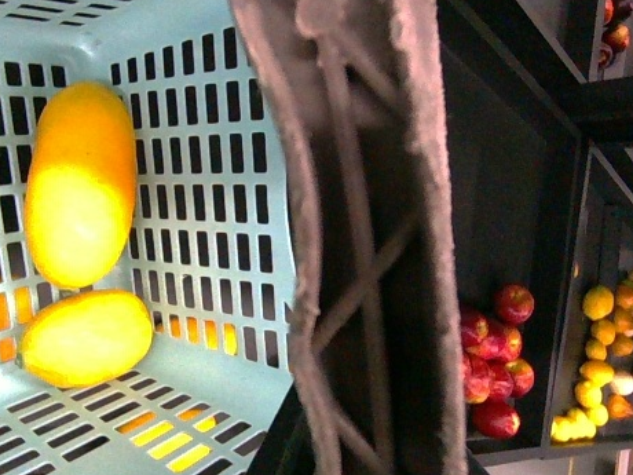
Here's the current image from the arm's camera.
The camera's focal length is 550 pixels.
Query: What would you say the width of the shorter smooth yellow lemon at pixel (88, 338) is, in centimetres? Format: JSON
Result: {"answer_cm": 5.1}
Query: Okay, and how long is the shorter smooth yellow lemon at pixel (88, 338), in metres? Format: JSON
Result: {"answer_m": 0.073}
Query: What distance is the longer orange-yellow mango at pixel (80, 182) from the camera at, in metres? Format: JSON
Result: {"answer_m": 0.275}
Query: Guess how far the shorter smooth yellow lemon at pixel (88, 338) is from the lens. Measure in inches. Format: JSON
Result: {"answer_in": 11.8}
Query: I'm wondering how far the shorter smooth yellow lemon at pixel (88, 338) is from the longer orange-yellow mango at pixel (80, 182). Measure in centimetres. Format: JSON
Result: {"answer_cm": 8.6}
